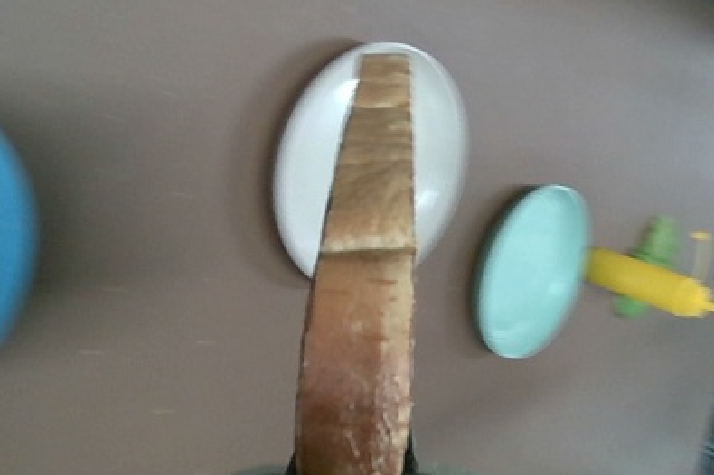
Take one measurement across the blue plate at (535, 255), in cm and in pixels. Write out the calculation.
Physical size ≈ 19.8 cm
Opposite edges: (504, 356), (560, 186)
Apparent size = sqrt((560 - 504)^2 + (356 - 186)^2) = 179 px
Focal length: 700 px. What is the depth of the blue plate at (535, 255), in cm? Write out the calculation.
Distance = focal length * physical size / apparent size = 700 * 19.8 / 179 = 77.4 cm
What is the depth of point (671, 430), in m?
1.37
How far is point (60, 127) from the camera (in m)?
0.39
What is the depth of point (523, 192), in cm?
75.9
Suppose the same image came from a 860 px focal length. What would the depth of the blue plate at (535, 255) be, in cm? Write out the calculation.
Distance = focal length * physical size / apparent size = 860 * 19.8 / 179 = 95.1 cm
